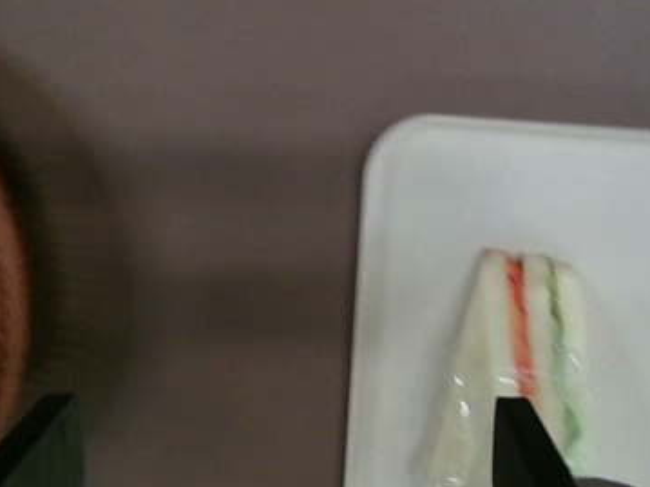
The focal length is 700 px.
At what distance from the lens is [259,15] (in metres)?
0.35

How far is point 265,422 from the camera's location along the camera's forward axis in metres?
0.41

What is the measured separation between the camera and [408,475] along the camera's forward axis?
402 mm

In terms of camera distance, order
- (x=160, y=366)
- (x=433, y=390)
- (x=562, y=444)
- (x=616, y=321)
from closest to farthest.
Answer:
(x=562, y=444) < (x=616, y=321) < (x=433, y=390) < (x=160, y=366)

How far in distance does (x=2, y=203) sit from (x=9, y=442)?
9.50 inches

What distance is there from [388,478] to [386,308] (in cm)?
10.1

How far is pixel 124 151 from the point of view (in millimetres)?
382

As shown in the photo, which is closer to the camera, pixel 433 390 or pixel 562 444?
pixel 562 444

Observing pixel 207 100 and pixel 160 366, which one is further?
pixel 160 366

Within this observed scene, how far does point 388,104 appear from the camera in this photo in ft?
1.16

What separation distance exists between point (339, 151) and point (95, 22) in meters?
0.15

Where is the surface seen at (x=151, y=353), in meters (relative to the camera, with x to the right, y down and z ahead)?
(-0.099, 0.062, 0.413)

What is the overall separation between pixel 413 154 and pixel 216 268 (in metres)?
0.13

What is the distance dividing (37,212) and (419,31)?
0.23 m

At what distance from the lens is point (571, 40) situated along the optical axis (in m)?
0.33

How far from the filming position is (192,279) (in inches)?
15.58

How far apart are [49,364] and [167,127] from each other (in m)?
0.16

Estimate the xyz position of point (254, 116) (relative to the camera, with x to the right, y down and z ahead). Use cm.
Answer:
(-3.7, -6.7, 36.5)

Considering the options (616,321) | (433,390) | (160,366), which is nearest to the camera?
(616,321)

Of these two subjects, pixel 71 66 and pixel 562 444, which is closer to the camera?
pixel 562 444

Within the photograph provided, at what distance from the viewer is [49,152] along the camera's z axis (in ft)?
1.27

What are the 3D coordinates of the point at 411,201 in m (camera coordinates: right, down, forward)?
(0.045, -0.022, 0.360)

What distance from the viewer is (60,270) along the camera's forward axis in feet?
1.33
